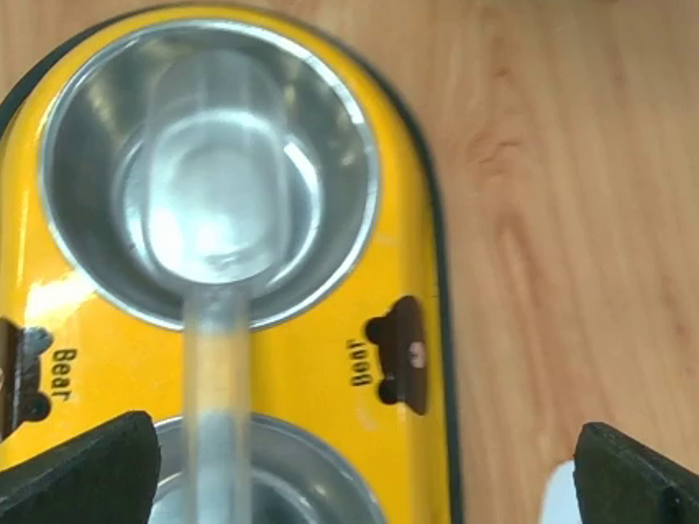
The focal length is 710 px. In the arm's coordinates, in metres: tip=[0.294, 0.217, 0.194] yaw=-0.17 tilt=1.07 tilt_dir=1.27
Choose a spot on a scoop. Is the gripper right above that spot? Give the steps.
Scoop: pixel (217, 110)
Where the gripper would land: (301, 454)
Error right in the picture: about -0.041 m
Error up in the picture: about 0.160 m
Picture right, in the arm's axes = (cos(yaw), sin(yaw)) = (cos(-0.17), sin(-0.17)) = (0.986, -0.169)
Picture up, in the arm's axes = (-sin(yaw), cos(yaw)) = (0.169, 0.986)
Move = error right * picture right + error up * picture up = -0.041 * (0.986, -0.169) + 0.160 * (0.169, 0.986) = (-0.013, 0.165) m
Goal = tip + move = (0.294, 0.217) + (-0.013, 0.165) = (0.281, 0.382) m
Distance to move = sqrt((-0.013)^2 + 0.165^2) = 0.166 m
Lined up (within 0.02 m)? 0.166 >= 0.02, so no
